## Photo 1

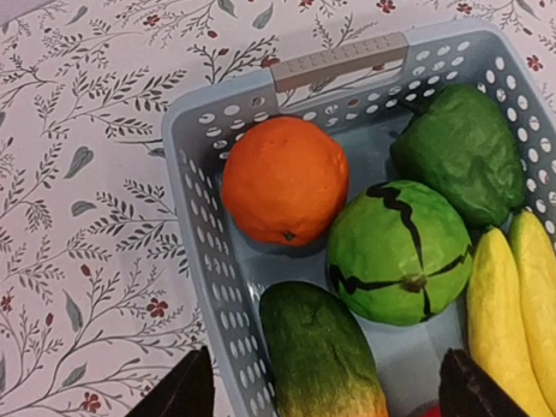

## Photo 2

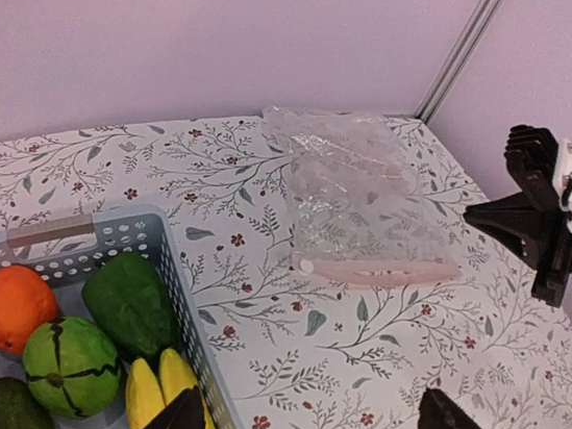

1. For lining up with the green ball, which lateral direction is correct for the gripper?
Left
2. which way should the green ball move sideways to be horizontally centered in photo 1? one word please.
Left
